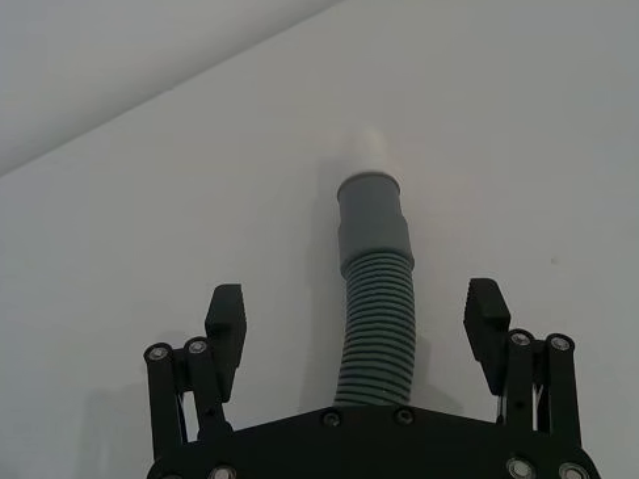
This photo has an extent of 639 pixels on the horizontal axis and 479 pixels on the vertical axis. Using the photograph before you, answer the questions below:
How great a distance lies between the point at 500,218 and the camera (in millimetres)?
241

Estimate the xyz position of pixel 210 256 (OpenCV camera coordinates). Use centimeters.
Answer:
(-5.2, 0.8, 25.3)

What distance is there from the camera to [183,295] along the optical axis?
0.244 metres

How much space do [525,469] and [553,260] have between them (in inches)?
5.43

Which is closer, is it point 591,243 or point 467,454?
point 467,454

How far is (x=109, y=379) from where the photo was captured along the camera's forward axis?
0.228 meters

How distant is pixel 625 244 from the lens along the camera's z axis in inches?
8.76

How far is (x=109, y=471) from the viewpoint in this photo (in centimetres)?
20.6

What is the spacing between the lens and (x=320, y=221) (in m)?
0.259

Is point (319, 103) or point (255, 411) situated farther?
point (319, 103)

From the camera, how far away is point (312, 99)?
30.9cm

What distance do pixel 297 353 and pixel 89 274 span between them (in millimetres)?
116

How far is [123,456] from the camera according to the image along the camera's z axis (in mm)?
208

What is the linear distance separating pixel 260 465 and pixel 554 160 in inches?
8.48

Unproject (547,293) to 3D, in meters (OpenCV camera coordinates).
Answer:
(0.096, 0.023, 0.214)

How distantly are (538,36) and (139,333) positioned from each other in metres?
0.292

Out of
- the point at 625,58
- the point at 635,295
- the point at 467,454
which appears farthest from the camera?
the point at 625,58

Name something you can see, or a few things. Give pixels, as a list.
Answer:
- pipe (375, 356)
